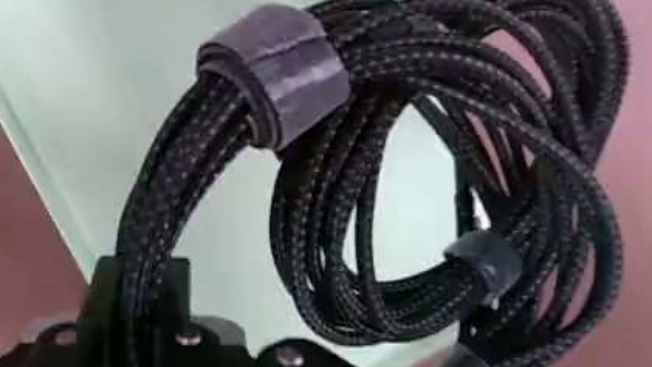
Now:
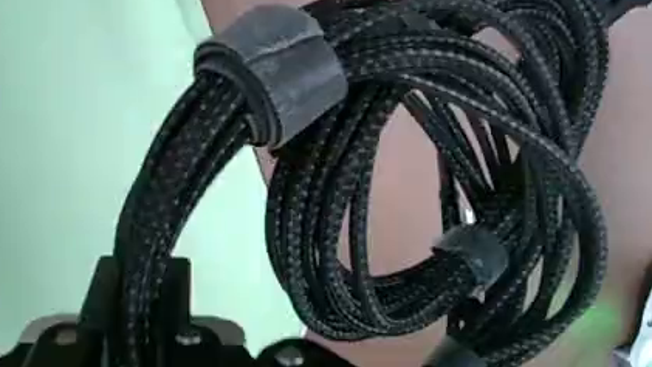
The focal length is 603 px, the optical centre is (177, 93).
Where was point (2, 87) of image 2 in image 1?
[163, 25]
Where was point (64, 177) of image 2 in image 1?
hidden
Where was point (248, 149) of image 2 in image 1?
hidden
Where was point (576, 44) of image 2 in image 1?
moved
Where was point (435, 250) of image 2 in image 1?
moved
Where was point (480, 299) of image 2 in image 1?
moved
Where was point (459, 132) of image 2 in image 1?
moved
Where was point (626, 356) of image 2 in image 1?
out of view
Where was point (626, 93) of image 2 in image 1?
out of view
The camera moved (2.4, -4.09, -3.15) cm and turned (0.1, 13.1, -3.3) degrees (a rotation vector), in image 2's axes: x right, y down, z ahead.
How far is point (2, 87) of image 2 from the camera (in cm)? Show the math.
Match in image 1: (163, 25)
Lens distortion: small
With the camera's turn undone = (163, 25) rotated by (-0.1, -13.1, 3.3) degrees = (26, 19)
Shift in y = 19 - 87 = -68 px
Pixels from centre = 19 - 93 = -74 px
Depth = (focal length · move down - pixels from centre · move ahead) / shift = (603 · (-4.09) - (-74) · (-3.15)) / (-68) = (-2466.27 - 233.1) / (-68) = -2699.37 / (-68) = 39.7 cm
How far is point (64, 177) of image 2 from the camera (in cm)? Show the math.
Match in image 1: hidden, so can't triangulate
Depth by eye ≈ 41.9 cm
